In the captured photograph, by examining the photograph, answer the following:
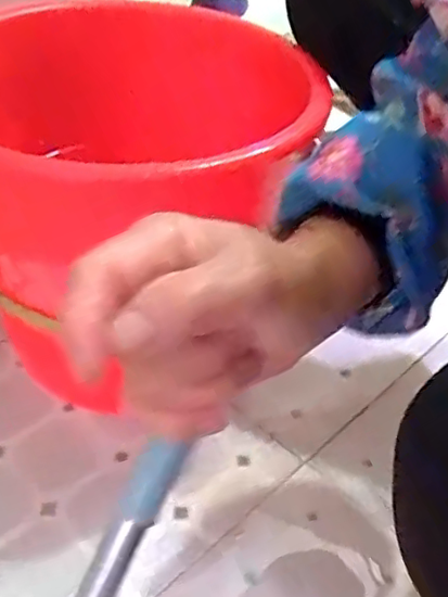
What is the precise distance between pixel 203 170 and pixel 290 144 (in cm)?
6.7

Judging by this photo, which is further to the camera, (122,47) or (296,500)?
(122,47)

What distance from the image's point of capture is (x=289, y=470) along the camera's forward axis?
21.44 inches

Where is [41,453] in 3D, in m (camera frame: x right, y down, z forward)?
(-0.151, 0.128, 0.536)

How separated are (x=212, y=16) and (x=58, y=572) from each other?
48.7cm

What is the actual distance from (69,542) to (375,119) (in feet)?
1.191

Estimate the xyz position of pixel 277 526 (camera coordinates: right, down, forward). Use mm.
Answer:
(42, 180, 509)

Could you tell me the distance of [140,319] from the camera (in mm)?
217

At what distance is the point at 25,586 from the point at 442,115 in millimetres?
401

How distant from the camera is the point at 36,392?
58.9 centimetres

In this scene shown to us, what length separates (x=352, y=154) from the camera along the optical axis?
299mm

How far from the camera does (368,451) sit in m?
0.558

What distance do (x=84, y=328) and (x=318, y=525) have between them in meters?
0.368

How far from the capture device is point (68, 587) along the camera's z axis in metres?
0.454

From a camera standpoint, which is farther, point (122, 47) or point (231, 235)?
point (122, 47)

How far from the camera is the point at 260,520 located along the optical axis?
1.680 feet

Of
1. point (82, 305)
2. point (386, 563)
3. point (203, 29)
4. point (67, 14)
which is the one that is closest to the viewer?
point (82, 305)

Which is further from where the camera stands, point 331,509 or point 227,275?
point 331,509

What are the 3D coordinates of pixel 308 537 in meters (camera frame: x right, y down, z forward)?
(0.066, 0.187, 0.506)

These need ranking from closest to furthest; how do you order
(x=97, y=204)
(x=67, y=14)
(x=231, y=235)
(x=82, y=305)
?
(x=82, y=305), (x=231, y=235), (x=97, y=204), (x=67, y=14)

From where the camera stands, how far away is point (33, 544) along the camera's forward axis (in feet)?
1.561

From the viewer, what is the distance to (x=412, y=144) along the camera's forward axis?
1.010 feet

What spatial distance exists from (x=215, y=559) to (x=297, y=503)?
84 mm
